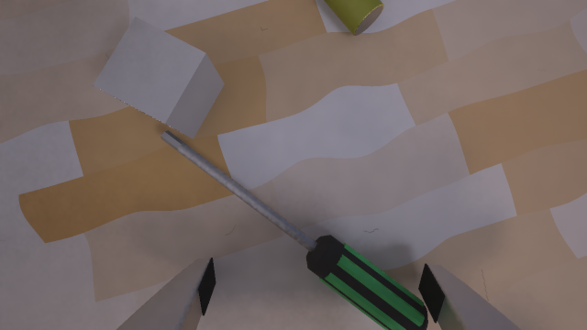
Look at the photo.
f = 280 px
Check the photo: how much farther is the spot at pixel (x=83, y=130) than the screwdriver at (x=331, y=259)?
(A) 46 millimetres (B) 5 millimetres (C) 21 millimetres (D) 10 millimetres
C

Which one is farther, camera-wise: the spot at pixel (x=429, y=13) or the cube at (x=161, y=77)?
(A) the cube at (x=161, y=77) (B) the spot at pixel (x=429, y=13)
B

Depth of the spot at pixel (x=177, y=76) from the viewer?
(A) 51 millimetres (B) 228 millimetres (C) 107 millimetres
C

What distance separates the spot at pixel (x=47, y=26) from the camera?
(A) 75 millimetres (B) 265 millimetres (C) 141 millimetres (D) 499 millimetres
C

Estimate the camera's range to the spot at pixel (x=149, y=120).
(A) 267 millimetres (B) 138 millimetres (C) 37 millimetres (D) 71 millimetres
B

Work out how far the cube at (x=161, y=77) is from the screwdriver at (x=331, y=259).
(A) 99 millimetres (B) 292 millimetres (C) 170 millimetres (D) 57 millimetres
A

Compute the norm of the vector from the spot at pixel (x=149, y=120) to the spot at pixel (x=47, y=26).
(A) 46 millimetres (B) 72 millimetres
B

